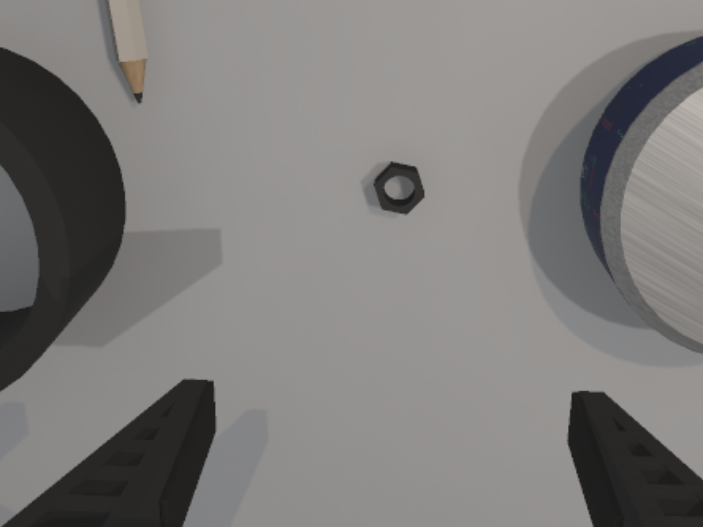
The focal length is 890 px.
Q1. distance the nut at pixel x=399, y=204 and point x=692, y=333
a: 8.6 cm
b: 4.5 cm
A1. a

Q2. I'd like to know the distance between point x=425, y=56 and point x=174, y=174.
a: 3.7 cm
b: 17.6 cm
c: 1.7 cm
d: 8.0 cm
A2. d

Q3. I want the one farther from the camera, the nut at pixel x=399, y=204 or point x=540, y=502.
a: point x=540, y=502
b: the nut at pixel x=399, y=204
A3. a

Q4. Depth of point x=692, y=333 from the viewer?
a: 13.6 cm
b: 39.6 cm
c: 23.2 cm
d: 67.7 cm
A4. c

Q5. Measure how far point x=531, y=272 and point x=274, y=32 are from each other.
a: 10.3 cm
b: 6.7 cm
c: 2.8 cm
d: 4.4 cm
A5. a

